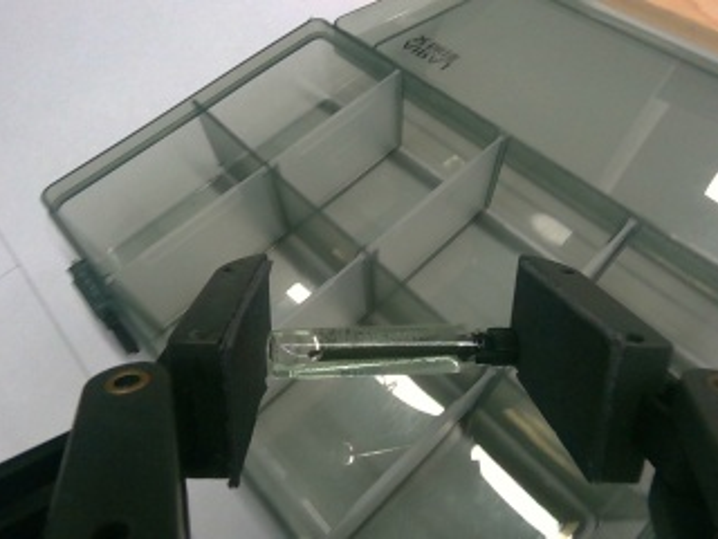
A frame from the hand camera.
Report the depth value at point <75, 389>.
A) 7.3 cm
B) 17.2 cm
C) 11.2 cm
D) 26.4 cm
B
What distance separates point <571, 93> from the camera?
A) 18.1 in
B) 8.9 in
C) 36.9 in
B
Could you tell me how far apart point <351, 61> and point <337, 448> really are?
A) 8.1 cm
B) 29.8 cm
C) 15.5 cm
C
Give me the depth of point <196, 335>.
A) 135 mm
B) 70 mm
B
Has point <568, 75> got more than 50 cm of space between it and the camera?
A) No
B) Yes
A
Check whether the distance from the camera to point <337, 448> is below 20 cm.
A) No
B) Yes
B
